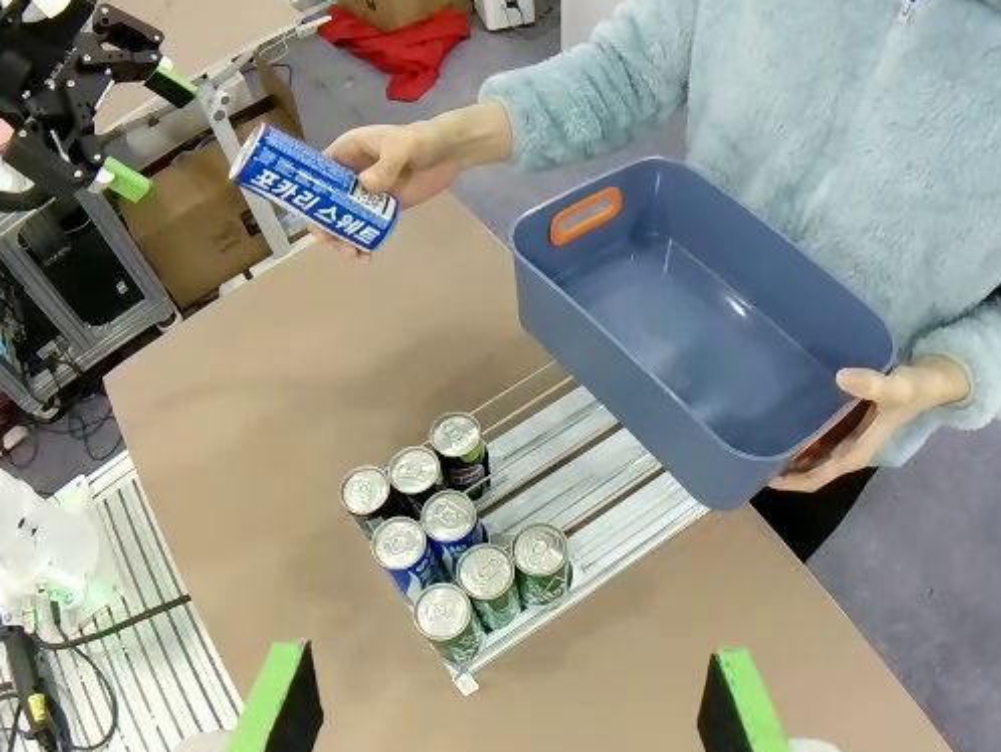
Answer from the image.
farther object (the blue-and-white can at (278, 167) | the dark blue rectangular plastic bin at (684, 312)):
the dark blue rectangular plastic bin
width of the green can at (447, 624) in scene:
4.6 cm
depth reading for the green can at (447, 624):
62.2 cm
line length the dark blue rectangular plastic bin at (684, 312) to the green can at (447, 624):
35.0 cm
